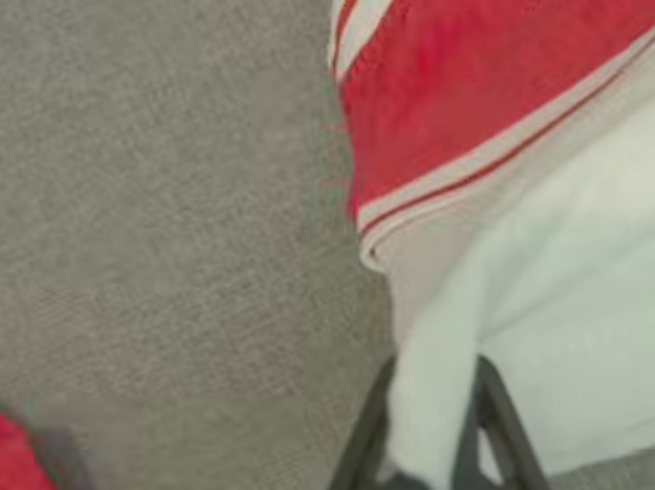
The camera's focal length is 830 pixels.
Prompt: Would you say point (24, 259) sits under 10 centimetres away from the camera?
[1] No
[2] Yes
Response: [1]

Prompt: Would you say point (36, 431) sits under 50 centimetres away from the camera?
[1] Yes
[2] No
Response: [1]

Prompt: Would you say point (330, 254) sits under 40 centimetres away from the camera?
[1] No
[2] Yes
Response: [2]

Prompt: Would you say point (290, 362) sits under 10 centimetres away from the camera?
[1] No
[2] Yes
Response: [1]

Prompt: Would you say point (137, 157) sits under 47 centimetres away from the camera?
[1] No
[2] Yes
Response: [2]

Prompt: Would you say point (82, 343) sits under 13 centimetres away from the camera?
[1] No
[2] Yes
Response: [1]

